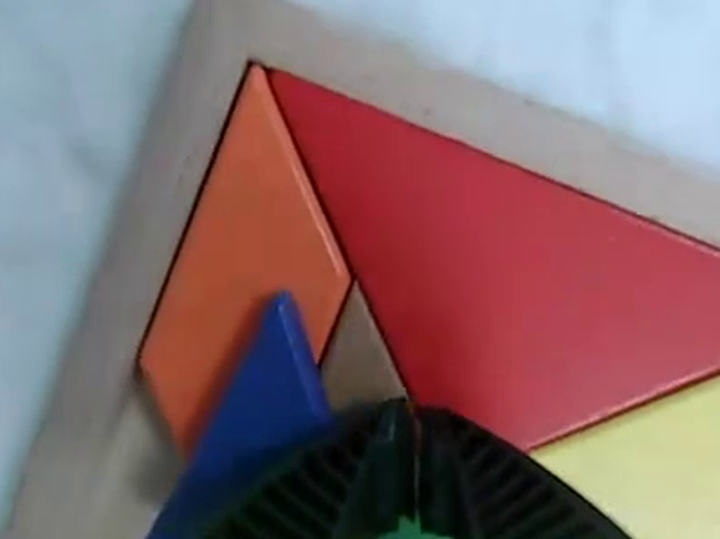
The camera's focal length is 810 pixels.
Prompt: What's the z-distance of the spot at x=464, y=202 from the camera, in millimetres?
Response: It's 119 millimetres away.

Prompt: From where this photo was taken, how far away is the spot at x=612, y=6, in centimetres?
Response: That's 12.1 centimetres.

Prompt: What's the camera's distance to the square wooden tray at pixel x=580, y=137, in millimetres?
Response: It's about 117 millimetres away.

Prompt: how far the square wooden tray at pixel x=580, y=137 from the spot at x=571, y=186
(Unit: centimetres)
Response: Estimated: 0.7 centimetres.

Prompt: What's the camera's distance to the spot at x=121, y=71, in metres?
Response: It's roughly 0.127 metres from the lens.

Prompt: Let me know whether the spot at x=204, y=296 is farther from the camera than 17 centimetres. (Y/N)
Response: N.

